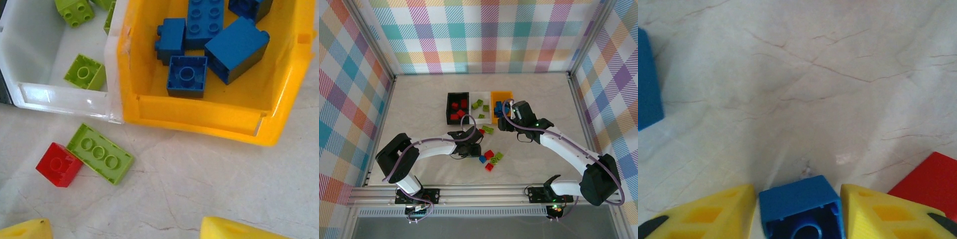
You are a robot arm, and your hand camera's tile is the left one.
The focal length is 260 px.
Query: Grasp planning: width of the red brick at <59, 164>? Answer in a sentence.
Result: A grasp on the red brick at <59, 164> requires a jaw opening of about 1.5 in.
Query: Which one is deeper in the image, the red brick at <59, 164> or the orange-yellow bin at <204, 114>? Answer in a sentence.
Result: In terms of distance to the camera, between the orange-yellow bin at <204, 114> and the red brick at <59, 164> the larger belongs to the red brick.
Query: The white bin at <38, 39> from the orange-yellow bin at <204, 114>, distance? Answer in a sentence.
Result: The actual distance between the white bin at <38, 39> and the orange-yellow bin at <204, 114> is close to 7.3 in.
